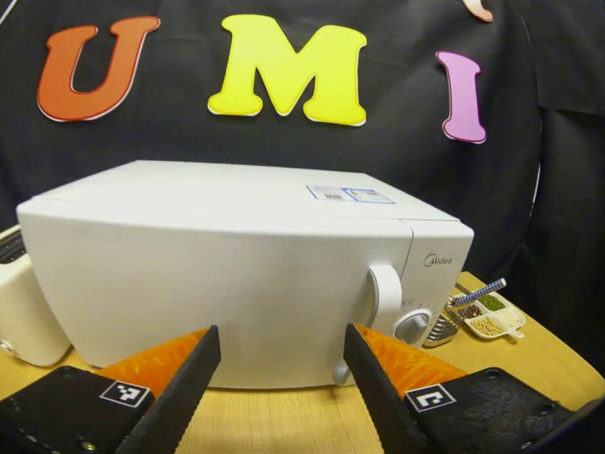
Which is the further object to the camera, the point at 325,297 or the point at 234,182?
the point at 234,182

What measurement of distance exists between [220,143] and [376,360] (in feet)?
1.641

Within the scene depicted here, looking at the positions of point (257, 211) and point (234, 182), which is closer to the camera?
point (257, 211)

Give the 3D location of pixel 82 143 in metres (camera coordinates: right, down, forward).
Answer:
(-0.445, -0.183, 0.404)

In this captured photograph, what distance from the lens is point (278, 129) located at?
0.514m

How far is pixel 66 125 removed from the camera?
37.7 centimetres

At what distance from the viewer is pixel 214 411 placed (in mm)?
226

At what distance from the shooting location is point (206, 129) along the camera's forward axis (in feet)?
1.572

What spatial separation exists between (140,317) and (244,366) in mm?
112

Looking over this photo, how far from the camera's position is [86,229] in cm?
15.0

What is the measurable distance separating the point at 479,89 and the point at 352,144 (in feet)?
1.463

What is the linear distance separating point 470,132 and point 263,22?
587 millimetres

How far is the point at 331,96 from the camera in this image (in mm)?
516

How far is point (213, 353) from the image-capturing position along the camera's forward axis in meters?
0.131

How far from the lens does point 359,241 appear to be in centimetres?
19.0

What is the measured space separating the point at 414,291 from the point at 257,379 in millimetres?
186

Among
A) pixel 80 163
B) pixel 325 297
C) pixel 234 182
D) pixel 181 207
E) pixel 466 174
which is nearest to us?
pixel 181 207

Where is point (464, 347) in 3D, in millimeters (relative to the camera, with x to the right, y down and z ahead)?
(264, 228, 356)

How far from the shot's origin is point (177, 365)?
0.096 metres

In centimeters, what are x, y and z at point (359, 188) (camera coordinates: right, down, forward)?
(6.7, -5.0, 31.3)

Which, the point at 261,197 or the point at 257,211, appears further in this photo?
the point at 261,197

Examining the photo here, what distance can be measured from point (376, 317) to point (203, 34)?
2.045 feet

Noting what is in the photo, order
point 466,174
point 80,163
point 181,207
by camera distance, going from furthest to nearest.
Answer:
point 466,174
point 80,163
point 181,207
